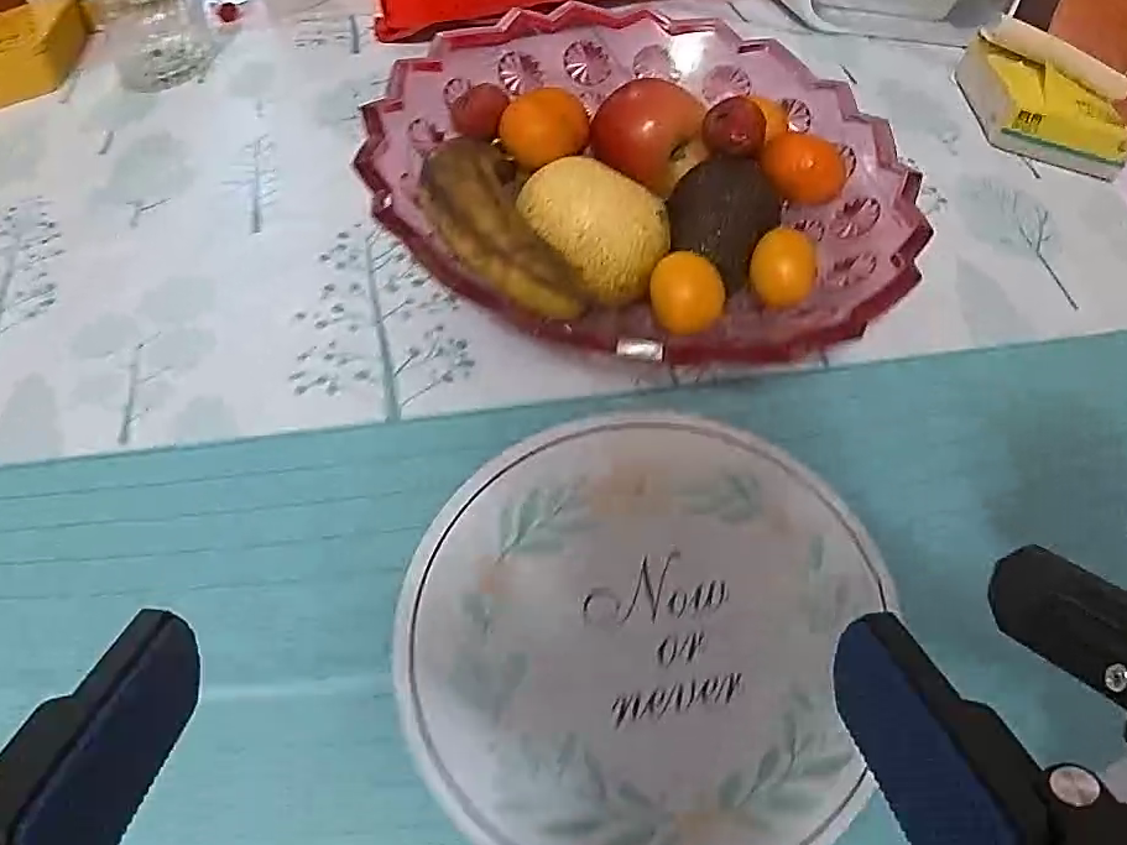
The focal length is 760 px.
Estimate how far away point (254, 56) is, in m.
0.503
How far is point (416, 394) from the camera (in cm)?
33.6
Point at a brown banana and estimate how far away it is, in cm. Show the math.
Pixel: (499, 240)
Opposite edges: (458, 261), (528, 219)
Span in pixels = sqrt((528 - 458)^2 + (261 - 219)^2) = 82 px
Physical span: about 3.2 cm
Distance from the camera = focal length * physical span / span in pixels = 760 * 3.2 / 82 = 29.7 cm
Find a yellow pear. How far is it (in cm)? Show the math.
Pixel: (594, 228)
Opposite edges: (550, 162), (648, 274)
Span in pixels = sqrt((648 - 550)^2 + (274 - 162)^2) = 149 px
Physical span: about 6.5 cm
Distance from the camera = focal length * physical span / span in pixels = 760 * 6.5 / 149 = 33.2 cm
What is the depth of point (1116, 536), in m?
0.295
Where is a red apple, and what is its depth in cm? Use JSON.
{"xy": [650, 129], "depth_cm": 36.5}
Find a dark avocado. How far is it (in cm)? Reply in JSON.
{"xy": [724, 209], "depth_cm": 33.2}
